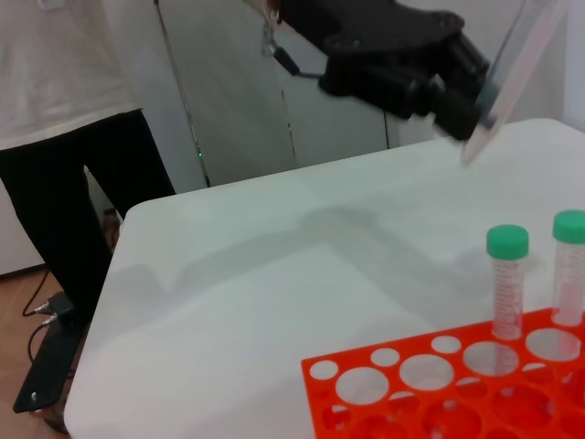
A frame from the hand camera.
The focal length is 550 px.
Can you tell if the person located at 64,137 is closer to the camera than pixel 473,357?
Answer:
Nope
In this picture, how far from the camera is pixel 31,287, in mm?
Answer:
Around 2141 millimetres
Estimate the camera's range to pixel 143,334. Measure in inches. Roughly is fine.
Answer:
Around 19 inches
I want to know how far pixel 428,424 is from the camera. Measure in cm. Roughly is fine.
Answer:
Around 30 centimetres
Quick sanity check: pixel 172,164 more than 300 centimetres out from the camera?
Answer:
Nope
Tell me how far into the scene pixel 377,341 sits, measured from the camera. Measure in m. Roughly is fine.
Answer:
Around 0.44 metres
